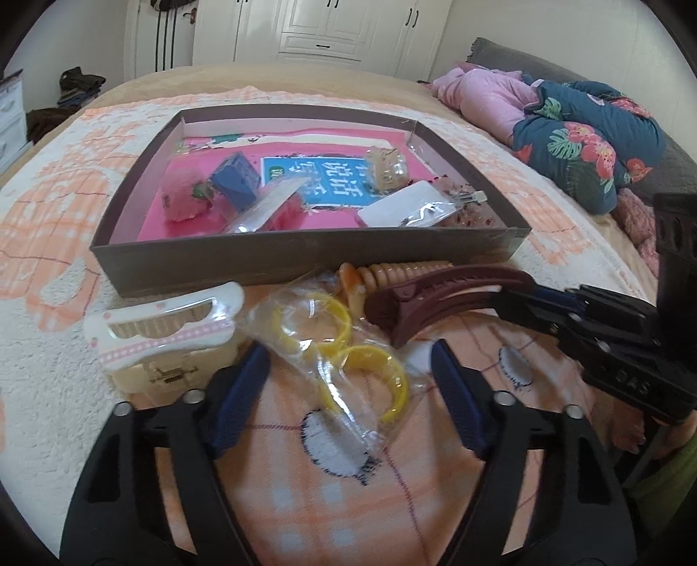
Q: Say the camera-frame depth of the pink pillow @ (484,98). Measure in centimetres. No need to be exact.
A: roughly 64 cm
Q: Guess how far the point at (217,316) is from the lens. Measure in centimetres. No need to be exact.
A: roughly 9 cm
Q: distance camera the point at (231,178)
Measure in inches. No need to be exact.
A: roughly 6 in
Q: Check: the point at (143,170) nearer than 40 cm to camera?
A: yep
